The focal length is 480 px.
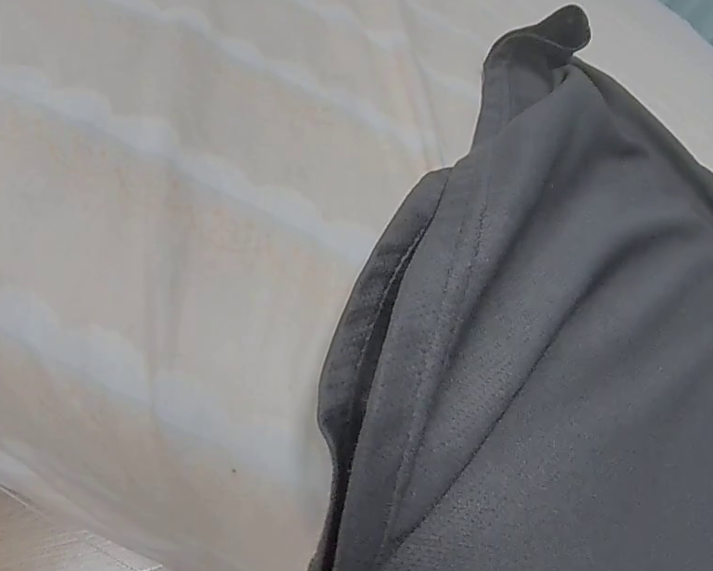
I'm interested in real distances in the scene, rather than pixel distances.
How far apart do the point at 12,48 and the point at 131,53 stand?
1.98 inches

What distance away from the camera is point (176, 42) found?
197mm

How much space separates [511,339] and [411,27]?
222 millimetres

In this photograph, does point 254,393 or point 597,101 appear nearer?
point 254,393

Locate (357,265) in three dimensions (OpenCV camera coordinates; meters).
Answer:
(0.000, -0.007, 0.164)

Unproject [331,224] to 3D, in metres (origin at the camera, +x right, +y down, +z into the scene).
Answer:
(-0.009, -0.021, 0.170)

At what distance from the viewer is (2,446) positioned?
0.163 meters

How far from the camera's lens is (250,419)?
0.129 meters

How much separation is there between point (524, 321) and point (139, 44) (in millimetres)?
191

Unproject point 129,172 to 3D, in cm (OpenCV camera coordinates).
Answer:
(-7.5, -3.9, 15.1)

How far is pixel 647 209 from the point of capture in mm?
249

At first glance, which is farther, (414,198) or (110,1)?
(110,1)

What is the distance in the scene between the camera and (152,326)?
0.131 metres

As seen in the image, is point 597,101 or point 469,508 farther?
point 597,101

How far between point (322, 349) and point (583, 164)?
0.186 metres

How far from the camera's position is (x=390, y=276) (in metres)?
0.152

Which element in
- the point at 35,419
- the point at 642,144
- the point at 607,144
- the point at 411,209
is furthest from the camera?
the point at 642,144

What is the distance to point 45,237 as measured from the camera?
5.16 inches

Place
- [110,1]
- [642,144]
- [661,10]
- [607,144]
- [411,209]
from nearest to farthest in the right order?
[411,209]
[110,1]
[607,144]
[642,144]
[661,10]

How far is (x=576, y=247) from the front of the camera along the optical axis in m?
0.199

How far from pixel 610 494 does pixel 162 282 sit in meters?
0.169

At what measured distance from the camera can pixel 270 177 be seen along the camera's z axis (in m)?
0.172

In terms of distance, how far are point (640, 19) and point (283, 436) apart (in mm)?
882
